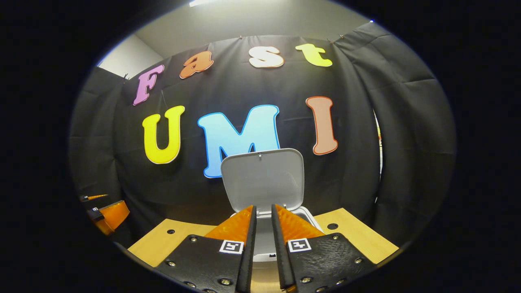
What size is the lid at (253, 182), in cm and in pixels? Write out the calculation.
True size ≈ 18.4 cm
Edges: (224, 186), (303, 177)
Apparent size = √((303 - 224)² + (186 - 177)²) = 80 px
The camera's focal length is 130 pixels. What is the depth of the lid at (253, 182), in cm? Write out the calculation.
Depth = focal length × true size / apparent size = 130 × 18.4 / 80 = 29.9 cm
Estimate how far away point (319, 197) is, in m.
0.584
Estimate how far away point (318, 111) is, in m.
0.525
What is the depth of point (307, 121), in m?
0.524
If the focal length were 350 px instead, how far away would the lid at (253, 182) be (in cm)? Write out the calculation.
Depth = focal length × true size / apparent size = 350 × 18.4 / 80 = 80.5 cm
